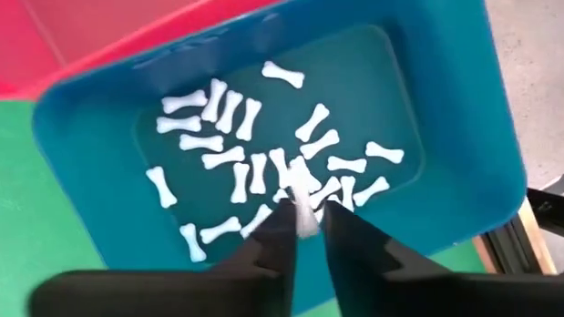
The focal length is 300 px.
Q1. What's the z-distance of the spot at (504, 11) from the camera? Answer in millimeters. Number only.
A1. 1039

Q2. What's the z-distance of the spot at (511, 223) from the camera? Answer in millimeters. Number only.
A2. 199

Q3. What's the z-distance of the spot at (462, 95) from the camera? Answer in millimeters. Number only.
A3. 148

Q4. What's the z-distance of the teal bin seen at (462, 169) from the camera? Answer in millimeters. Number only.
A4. 160

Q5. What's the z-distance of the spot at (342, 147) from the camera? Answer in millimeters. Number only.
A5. 181

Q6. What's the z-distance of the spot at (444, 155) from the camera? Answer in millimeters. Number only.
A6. 175

